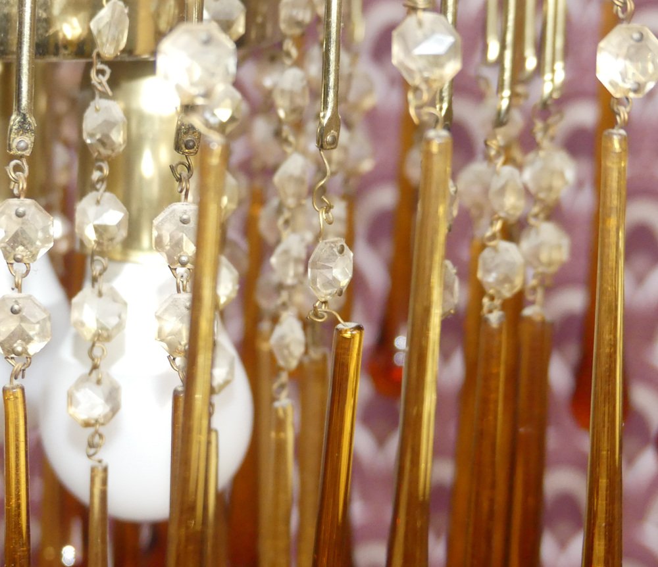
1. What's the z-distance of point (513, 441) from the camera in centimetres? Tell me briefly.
Point (513, 441) sits about 34.5 centimeters away.
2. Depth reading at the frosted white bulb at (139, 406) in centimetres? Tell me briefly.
Somewhere near 32.4 centimeters.
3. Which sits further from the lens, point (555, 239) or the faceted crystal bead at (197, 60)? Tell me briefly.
The more distant is point (555, 239).
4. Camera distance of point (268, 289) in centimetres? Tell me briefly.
Approximately 39.7 centimeters.
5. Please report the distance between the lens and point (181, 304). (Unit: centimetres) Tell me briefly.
Its depth is about 28.7 centimeters.
